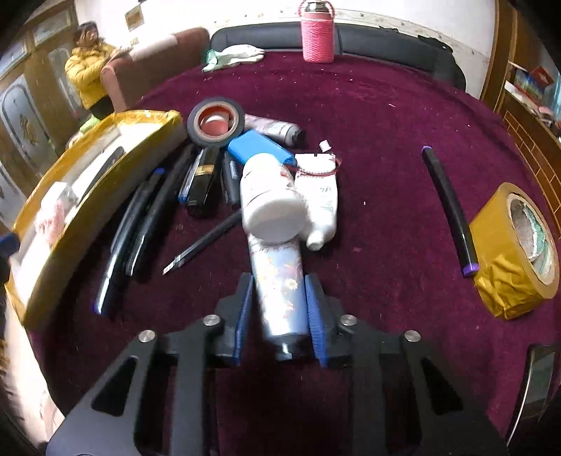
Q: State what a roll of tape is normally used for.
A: A roll of tape is normally used for sticking, sealing or binding things together.
Q: Please tell me the depth of the spot at pixel (398, 308) as seen from the camera.
A: 4.5 inches
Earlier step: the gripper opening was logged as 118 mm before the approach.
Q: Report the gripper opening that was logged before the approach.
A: The gripper opening was logged as 118 mm.
Q: From where this photo was taken, how far away is the silver tube at (281, 281)?
A: 4.4 inches
Q: Tell me the distance from the viewpoint to the white bottle at (272, 196).
A: 4.4 inches
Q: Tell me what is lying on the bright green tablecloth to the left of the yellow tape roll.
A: The cloth on the table is dark purple rather than green, and a black marker with a purple end lies to the left of the yellow tape roll.
Q: Out of the purple-capped marker at (447, 207) and the black tape roll at (216, 123), which is closer in?
A: the purple-capped marker
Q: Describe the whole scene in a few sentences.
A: A dark gripper reaches over a table covered in dark purple cloth, with a whitish cylindrical item between its fingers. Around it are black markers, rolls of tape, a white tube and a yellow-edged container. Someone in a yellow jacket is in the background at the upper left.
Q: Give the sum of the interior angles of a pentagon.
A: The interior angles of a pentagon add up to 540 degrees.
